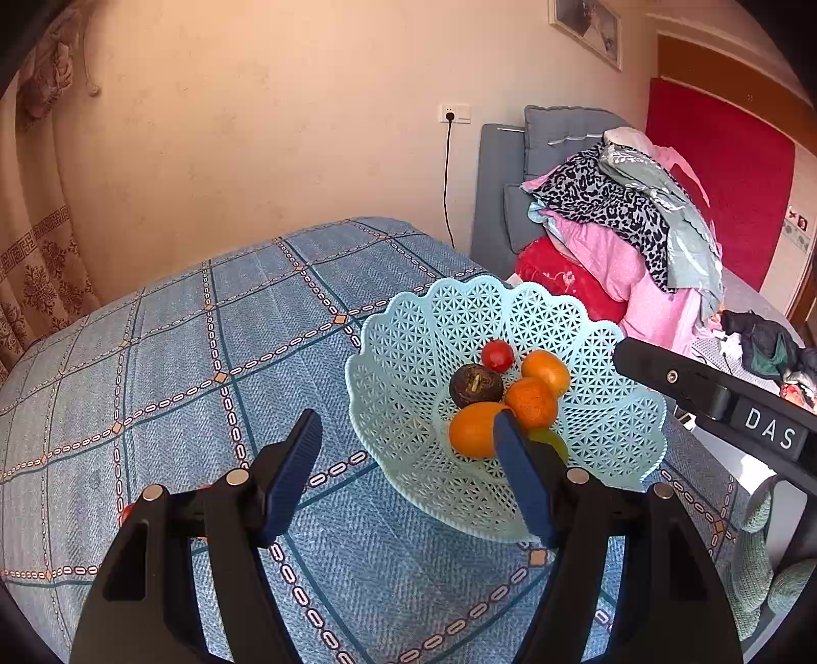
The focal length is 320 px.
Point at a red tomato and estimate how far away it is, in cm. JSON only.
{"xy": [498, 356], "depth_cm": 24.4}
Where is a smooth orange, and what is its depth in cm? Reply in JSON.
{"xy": [469, 429], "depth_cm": 17.9}
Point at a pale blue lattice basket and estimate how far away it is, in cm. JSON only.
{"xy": [401, 409], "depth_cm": 20.9}
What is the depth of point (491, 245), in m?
1.505
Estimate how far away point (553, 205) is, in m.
1.179
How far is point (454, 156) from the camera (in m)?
1.257
